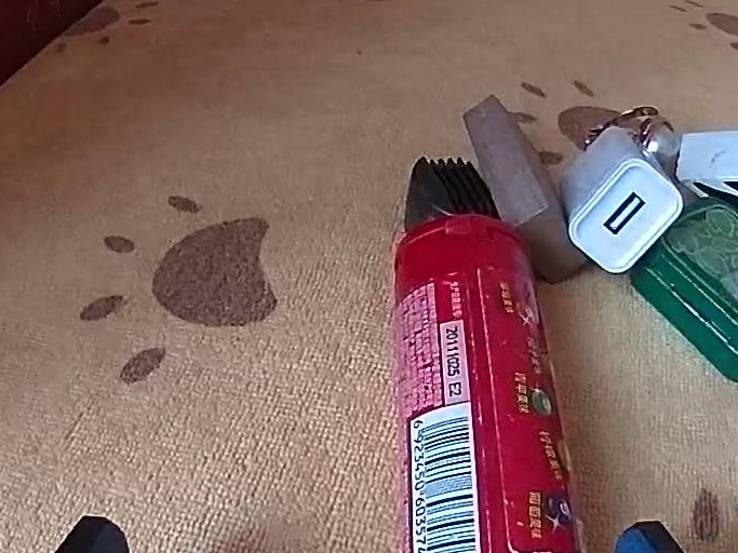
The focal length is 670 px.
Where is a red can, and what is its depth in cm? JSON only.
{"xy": [496, 541], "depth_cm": 10.8}
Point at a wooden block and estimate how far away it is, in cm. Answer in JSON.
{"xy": [508, 161], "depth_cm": 18.1}
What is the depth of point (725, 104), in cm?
26.3
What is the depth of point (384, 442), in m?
0.152
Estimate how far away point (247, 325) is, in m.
0.174
